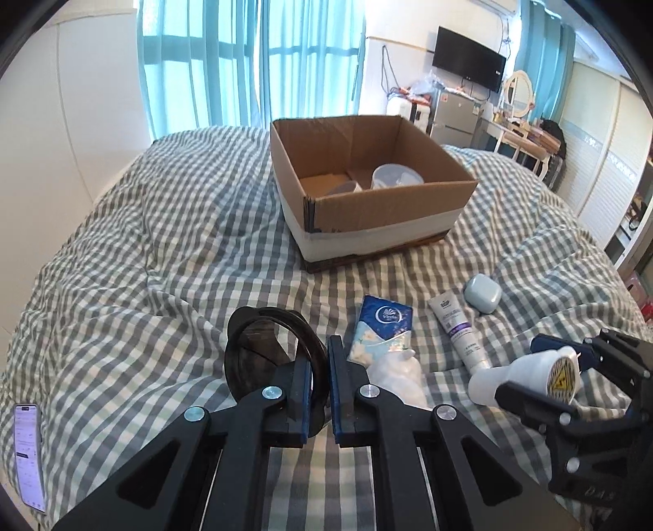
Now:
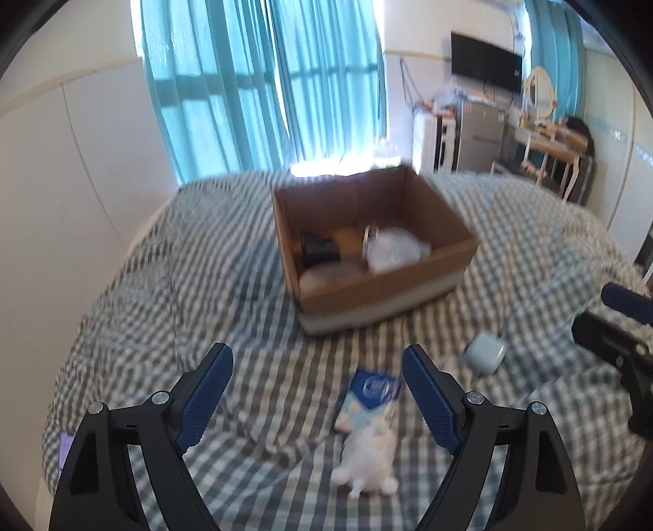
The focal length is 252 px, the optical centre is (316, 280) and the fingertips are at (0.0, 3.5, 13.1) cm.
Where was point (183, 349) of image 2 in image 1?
[158, 286]
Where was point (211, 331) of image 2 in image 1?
[191, 266]
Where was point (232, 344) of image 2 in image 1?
[219, 277]
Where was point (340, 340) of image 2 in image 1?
[339, 272]
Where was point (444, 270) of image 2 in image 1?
[445, 203]
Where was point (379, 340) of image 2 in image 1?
[381, 274]
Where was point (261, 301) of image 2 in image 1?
[250, 234]
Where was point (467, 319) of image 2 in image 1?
[462, 262]
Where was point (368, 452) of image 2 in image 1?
[399, 379]
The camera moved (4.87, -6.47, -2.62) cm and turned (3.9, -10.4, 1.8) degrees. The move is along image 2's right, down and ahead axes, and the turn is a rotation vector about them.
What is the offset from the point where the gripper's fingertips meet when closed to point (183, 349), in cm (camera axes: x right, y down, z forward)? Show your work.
Same point in image 1: (158, 286)
Lens distortion: too large to triangulate
Estimated depth ~ 30.4 cm
Right of the camera ~ -18.3 cm
Down from the camera ~ 9.5 cm
Offset = (right, down, depth) - fingertips = (-18.3, 9.5, 30.4) - (0.0, 3.5, 13.1) = (-18.3, 6.0, 17.3) cm
Between the fingers? no
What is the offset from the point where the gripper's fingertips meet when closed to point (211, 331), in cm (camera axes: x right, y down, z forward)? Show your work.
Same point in image 1: (191, 266)
Lens distortion: too large to triangulate
Estimated depth ~ 31.9 cm
Right of the camera ~ -14.5 cm
Down from the camera ~ 7.1 cm
Offset = (right, down, depth) - fingertips = (-14.5, 7.1, 31.9) - (0.0, 3.5, 13.1) = (-14.5, 3.6, 18.8) cm
Between the fingers? no
